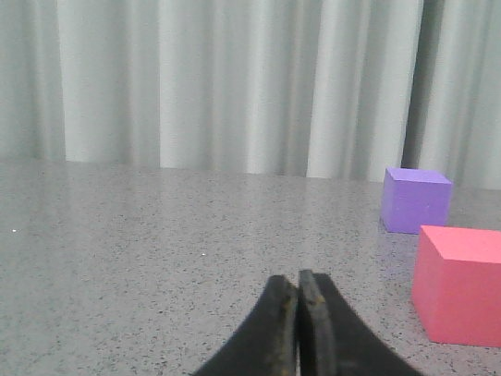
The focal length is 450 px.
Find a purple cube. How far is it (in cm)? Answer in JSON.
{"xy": [416, 194], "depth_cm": 47.7}
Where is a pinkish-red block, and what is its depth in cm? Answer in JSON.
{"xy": [475, 277], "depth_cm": 28.4}
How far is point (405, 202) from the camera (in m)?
0.480
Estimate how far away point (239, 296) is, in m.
0.338
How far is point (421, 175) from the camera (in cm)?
50.0
